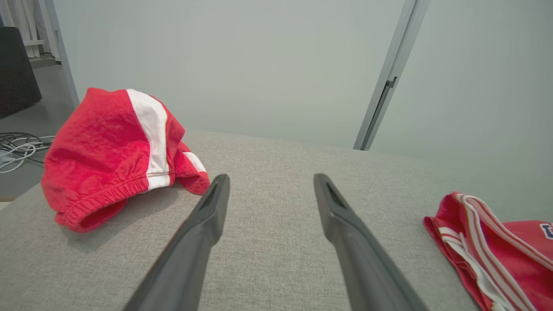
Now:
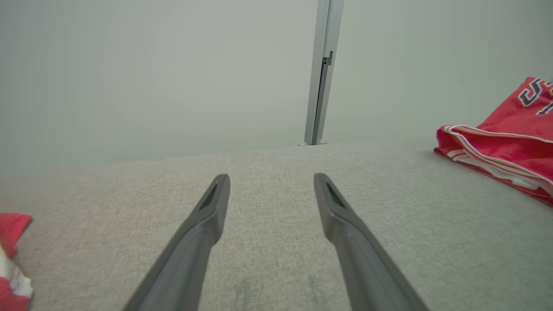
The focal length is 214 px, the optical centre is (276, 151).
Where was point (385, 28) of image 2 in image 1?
[451, 63]
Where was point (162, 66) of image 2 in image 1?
[258, 67]
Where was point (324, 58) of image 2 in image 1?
[387, 81]
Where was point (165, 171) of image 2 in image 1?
[262, 143]
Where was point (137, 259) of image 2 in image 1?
[260, 183]
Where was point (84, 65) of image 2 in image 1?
[206, 56]
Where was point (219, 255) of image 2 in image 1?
[305, 193]
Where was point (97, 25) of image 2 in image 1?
[222, 30]
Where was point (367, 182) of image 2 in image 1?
[403, 181]
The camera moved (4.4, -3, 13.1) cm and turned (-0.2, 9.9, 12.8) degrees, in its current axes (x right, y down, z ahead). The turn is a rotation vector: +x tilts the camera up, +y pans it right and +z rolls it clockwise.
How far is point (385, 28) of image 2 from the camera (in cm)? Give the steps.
Same point in image 1: (451, 63)
Lens distortion: too large to triangulate
Estimated depth: about 58.1 cm
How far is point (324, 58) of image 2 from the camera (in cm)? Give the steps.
Same point in image 1: (387, 81)
Lens distortion: small
With the camera's turn undone = (387, 81) rotated by (0.2, -9.9, -12.8) degrees = (327, 67)
Disparity in y = 67 - 58 = 9 px, too small to triangulate
Estimated depth: about 58.5 cm
